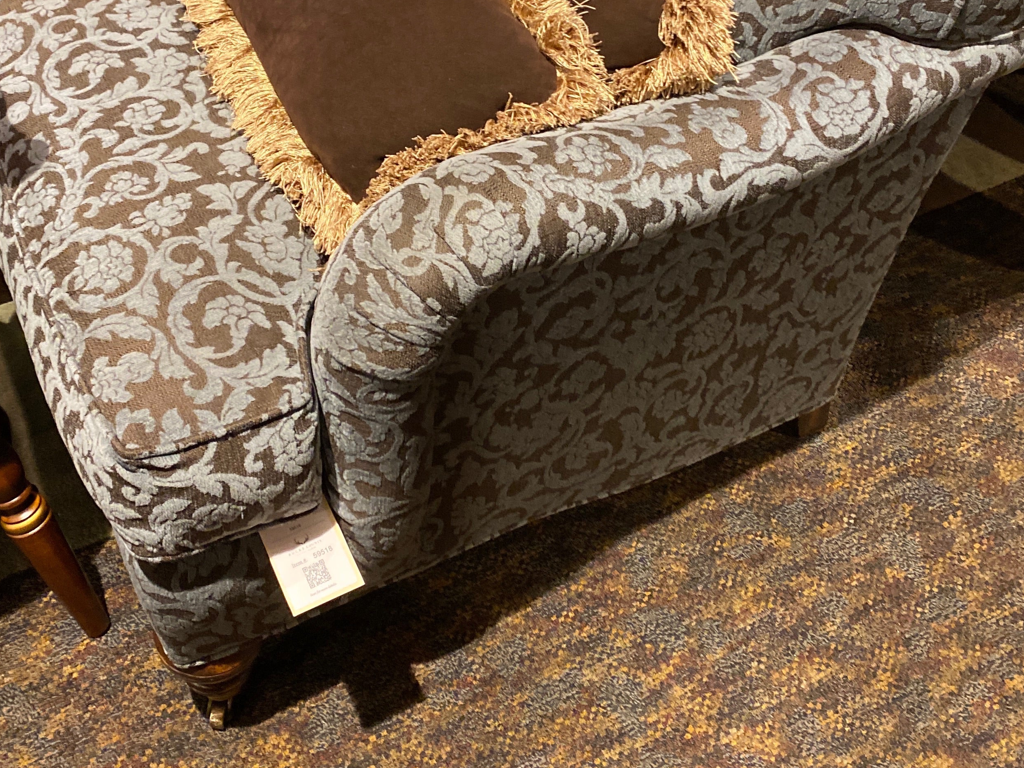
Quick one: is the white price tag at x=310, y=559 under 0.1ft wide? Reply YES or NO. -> NO
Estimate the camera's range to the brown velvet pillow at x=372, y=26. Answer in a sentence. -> The distance from the camera to the brown velvet pillow at x=372, y=26 is 4.9ft.
